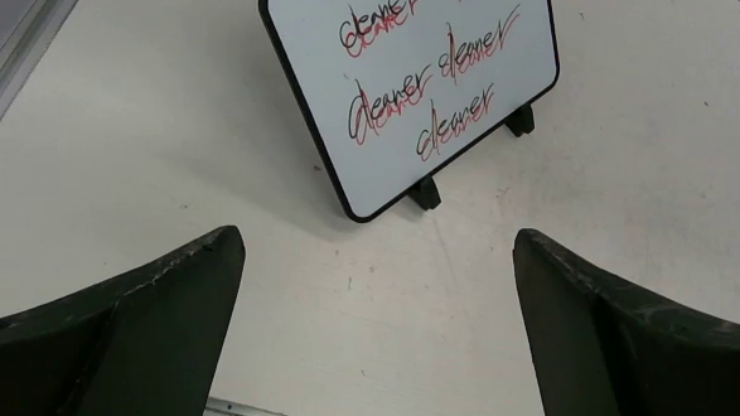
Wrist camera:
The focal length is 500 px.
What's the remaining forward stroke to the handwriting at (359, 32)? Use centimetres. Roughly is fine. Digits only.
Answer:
25
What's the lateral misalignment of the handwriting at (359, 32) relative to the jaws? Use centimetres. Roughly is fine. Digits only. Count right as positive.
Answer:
-2
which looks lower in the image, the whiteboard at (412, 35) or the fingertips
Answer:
the fingertips
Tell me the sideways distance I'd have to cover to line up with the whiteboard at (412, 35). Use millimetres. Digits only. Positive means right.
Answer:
+19
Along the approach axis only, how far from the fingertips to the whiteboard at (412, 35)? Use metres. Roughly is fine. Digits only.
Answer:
0.28
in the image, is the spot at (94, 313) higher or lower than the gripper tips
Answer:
lower
